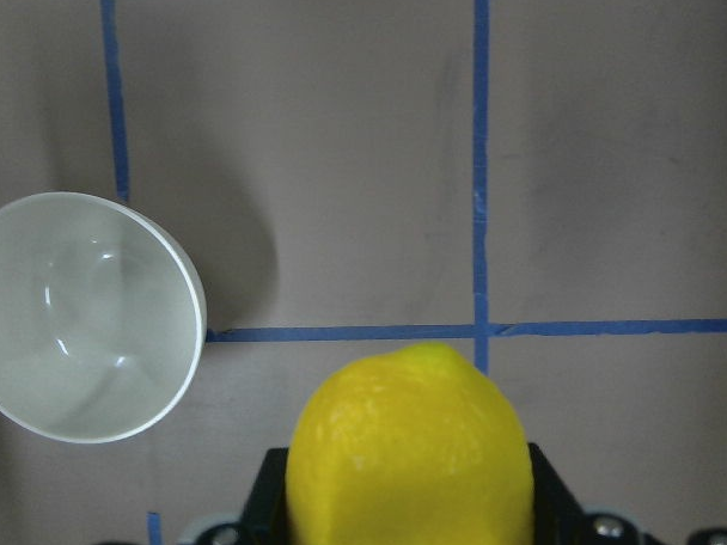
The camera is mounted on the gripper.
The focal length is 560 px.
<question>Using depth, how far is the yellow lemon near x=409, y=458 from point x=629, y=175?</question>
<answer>311mm.</answer>
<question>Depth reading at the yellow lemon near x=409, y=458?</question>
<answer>136mm.</answer>
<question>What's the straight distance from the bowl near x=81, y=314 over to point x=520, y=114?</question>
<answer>337mm.</answer>
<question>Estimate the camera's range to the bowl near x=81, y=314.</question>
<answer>400mm.</answer>
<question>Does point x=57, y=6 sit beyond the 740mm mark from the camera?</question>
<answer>No.</answer>
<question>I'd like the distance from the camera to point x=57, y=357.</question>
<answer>388mm.</answer>
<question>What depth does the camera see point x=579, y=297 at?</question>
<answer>389mm.</answer>
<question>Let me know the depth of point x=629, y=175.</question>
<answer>374mm.</answer>
